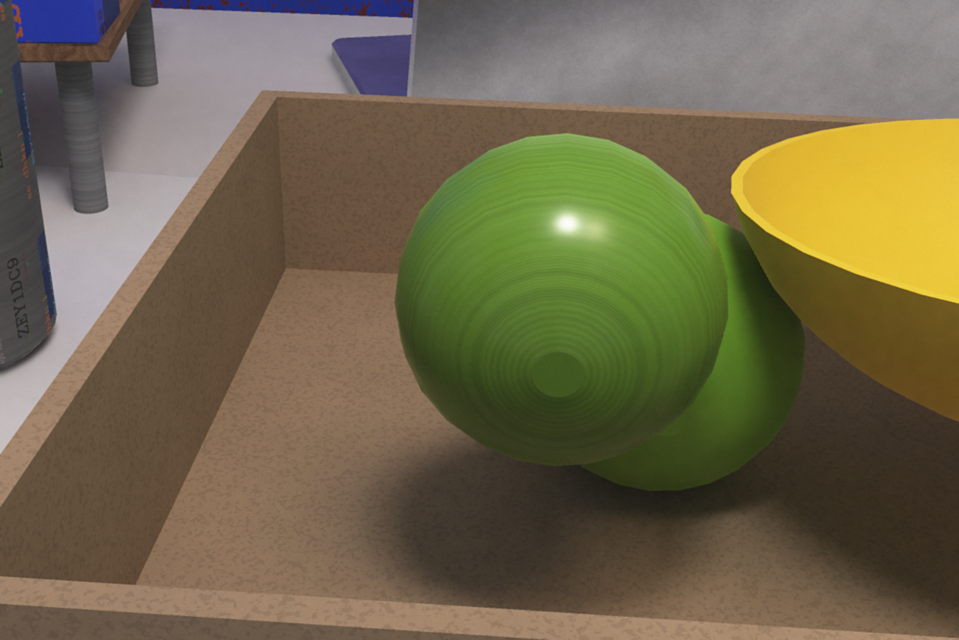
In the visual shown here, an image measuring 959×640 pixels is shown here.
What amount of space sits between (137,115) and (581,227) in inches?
18.81

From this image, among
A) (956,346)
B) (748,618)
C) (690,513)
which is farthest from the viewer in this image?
(690,513)

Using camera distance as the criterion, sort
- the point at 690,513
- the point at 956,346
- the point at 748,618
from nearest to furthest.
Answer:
the point at 956,346 < the point at 748,618 < the point at 690,513

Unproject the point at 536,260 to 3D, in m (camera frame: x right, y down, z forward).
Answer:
(0.012, -0.013, 0.276)

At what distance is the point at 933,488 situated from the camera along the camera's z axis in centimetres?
39.7

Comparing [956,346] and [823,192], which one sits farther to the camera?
[823,192]

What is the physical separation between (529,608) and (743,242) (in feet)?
0.39

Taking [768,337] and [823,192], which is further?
[823,192]

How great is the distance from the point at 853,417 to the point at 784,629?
215mm

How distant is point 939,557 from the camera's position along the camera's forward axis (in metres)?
0.37

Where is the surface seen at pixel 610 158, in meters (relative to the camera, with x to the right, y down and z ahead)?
(0.029, -0.036, 0.291)

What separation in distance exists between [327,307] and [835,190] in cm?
19.5

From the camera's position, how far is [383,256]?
52.0 cm

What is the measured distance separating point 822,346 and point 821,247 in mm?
92

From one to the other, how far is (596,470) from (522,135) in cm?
16.5

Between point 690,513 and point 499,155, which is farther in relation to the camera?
point 690,513

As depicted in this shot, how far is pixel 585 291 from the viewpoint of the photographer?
0.28 meters

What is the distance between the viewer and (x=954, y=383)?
0.948 ft

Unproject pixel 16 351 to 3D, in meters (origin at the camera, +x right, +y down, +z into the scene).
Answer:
(-0.161, 0.011, 0.449)

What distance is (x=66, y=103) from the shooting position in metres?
0.55

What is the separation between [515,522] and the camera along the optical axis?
37.7cm

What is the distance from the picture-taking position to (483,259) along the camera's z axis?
0.28 m

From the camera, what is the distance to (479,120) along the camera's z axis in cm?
49.0
